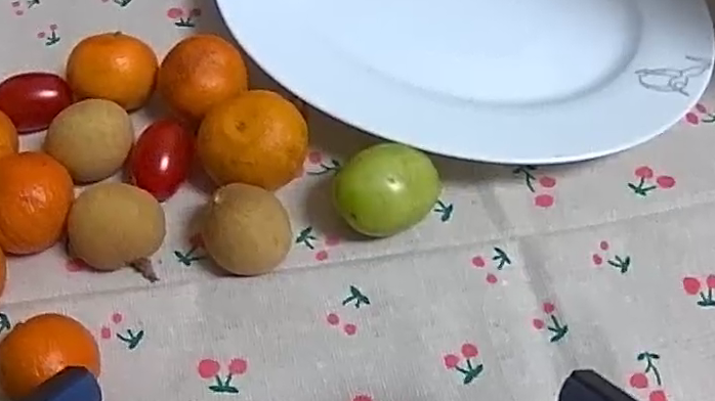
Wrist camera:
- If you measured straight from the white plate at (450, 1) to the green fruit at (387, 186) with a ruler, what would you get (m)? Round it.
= 0.11
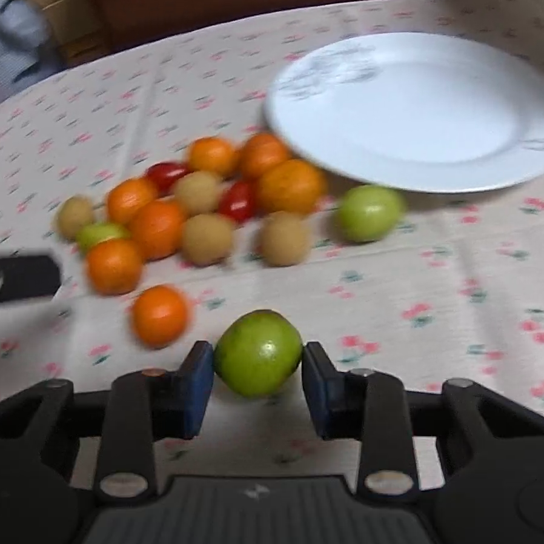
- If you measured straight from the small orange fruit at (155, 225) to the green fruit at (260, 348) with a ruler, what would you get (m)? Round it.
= 0.12
